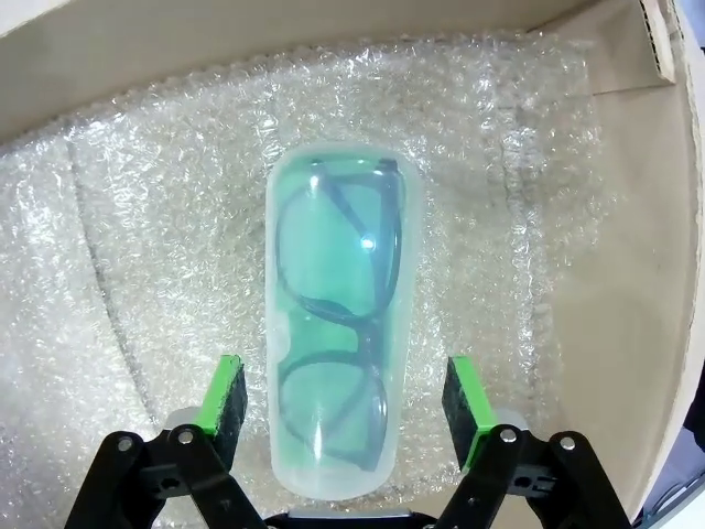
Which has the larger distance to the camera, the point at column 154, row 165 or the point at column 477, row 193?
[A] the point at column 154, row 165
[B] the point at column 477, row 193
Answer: [B] the point at column 477, row 193
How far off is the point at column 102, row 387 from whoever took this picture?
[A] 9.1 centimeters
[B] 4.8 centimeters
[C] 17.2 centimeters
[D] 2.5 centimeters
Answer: [C] 17.2 centimeters
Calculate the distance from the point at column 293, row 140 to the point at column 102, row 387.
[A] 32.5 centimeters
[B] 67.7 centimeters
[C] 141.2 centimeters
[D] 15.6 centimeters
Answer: [D] 15.6 centimeters
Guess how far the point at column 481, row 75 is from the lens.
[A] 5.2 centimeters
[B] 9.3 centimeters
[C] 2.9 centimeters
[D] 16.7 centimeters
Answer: [D] 16.7 centimeters
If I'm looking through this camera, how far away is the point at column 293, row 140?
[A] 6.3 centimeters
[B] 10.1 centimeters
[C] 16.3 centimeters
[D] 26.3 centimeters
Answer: [C] 16.3 centimeters
